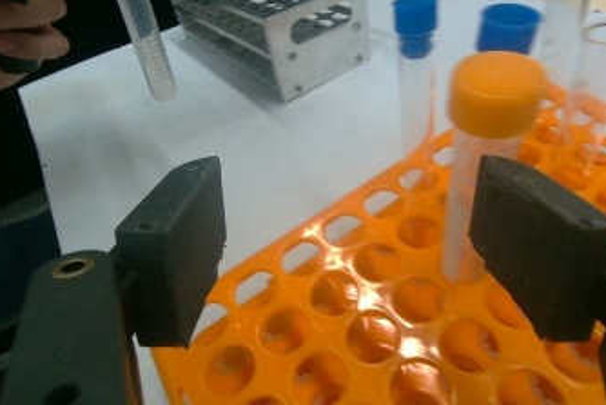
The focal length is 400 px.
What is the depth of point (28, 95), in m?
0.450
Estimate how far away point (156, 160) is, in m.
0.318
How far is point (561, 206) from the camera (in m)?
0.072
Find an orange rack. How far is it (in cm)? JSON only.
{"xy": [356, 331], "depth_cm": 14.2}
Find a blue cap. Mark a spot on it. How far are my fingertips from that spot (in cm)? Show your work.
Where the fingertips would meet: at (351, 209), depth ~ 11.2 cm
Blue cap: at (416, 13), depth ~ 13.8 cm
Forward = object depth - fingertip depth = 13.8 - 11.2 = 2.6 cm
Right of the fingertips ~ 2.5 cm
Down from the fingertips ~ -6.7 cm
Total distance = sqrt(forward**2 + right**2 + down**2) = sqrt(2.6**2 + 2.5**2 + (-6.7)**2) = 7.6 cm
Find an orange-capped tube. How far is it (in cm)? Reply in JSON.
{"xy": [498, 79], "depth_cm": 8.7}
